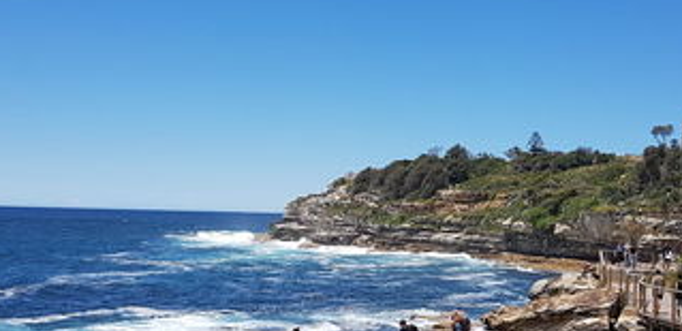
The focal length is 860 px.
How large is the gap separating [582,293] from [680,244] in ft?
148

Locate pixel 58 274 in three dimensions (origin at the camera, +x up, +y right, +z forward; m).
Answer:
(-8.98, -23.07, 71.38)

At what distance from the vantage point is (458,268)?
76.9 m

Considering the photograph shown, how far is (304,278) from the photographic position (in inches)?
2586

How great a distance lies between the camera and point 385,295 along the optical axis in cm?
5400

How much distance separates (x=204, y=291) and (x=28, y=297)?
10808 millimetres

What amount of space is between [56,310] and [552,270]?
44.6 meters

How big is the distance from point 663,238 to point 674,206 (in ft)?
25.1

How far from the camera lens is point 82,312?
1842 inches

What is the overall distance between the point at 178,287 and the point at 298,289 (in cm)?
865

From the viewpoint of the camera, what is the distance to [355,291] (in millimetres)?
56644

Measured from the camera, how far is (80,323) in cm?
4255

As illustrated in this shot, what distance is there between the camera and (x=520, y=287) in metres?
60.3

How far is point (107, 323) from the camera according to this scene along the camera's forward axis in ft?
139

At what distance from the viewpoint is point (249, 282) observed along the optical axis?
62793 millimetres

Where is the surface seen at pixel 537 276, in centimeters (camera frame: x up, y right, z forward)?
(-917, 1621, 7009)

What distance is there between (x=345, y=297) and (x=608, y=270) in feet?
77.5

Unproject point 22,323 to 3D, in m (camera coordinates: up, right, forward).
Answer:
(-7.77, -15.56, 42.58)
